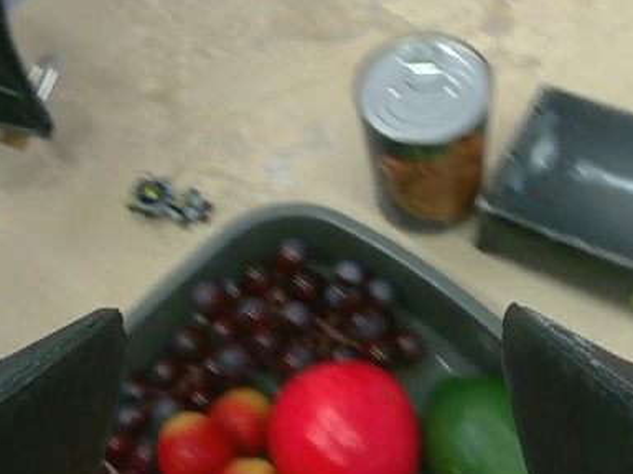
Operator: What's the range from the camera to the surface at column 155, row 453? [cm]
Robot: 35.7 cm
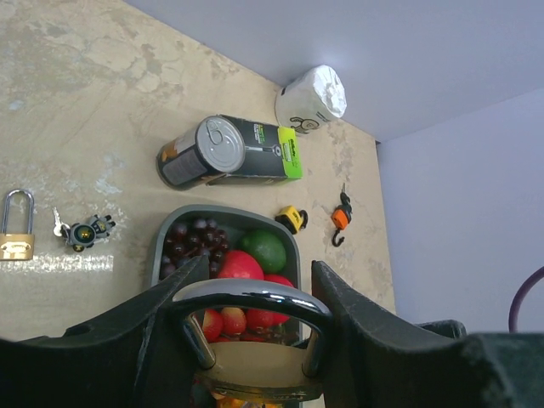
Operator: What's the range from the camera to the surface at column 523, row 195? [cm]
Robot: 77.6 cm
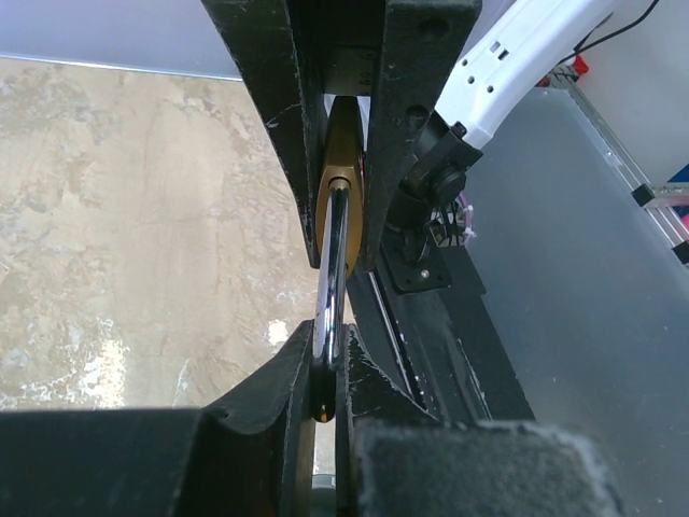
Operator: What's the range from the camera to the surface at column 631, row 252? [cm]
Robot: 61.0 cm
